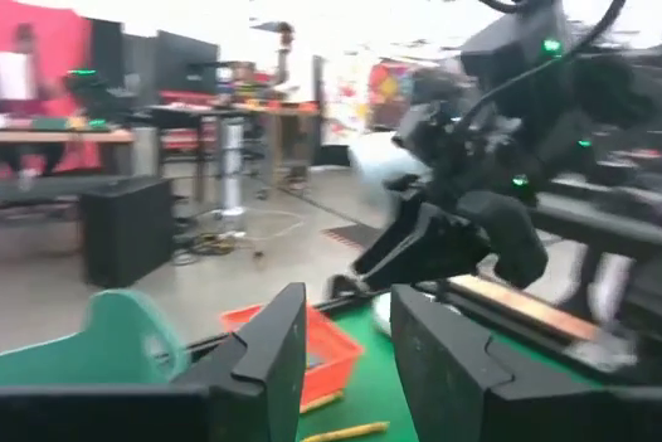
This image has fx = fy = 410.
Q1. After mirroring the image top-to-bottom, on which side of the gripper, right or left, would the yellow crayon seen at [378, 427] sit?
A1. right

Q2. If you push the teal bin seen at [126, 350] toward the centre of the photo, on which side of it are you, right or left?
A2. left

